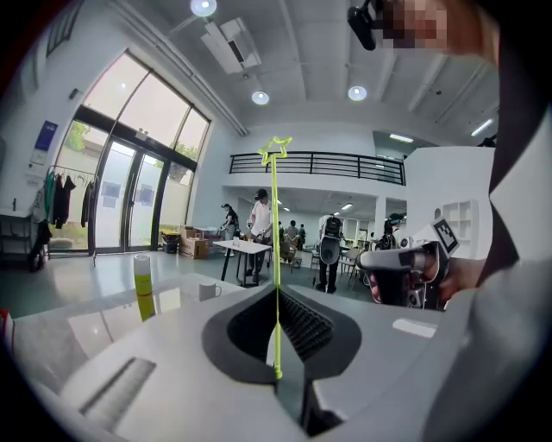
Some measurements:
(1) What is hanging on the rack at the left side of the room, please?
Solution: Dark and green clothes
(2) closer one? the spot at pixel column 258, row 139 / the spot at pixel column 172, row 193
Solution: spot at pixel column 172, row 193
(3) which one closer to camera, the spot at pixel column 260, row 247 or the spot at pixel column 217, row 237?
Solution: spot at pixel column 260, row 247
(4) What's the distance to the spot at column 208, row 291 from the camera position in m? Leave out the unit.
Solution: 0.50
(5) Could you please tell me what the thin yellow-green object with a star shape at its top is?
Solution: It looks like a thin wand or stick topped with a star outline.
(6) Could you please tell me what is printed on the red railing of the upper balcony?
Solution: The balcony railing is black, not red.
(7) Check if the spot at pixel column 391, row 198 is closer to camera than the spot at pixel column 312, row 240.
Solution: Yes
